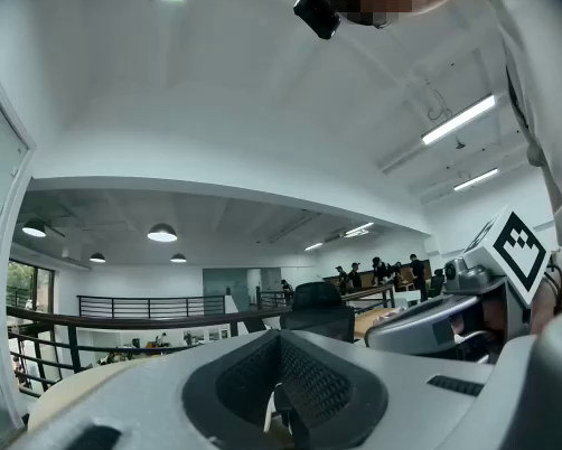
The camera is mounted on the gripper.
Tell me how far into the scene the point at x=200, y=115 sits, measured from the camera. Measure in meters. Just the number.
1.79
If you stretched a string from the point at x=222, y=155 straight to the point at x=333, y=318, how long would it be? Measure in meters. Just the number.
1.83
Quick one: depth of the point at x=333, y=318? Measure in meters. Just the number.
1.02
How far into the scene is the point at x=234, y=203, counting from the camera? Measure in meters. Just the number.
4.72
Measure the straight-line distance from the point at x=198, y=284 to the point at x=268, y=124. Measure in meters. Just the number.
6.16
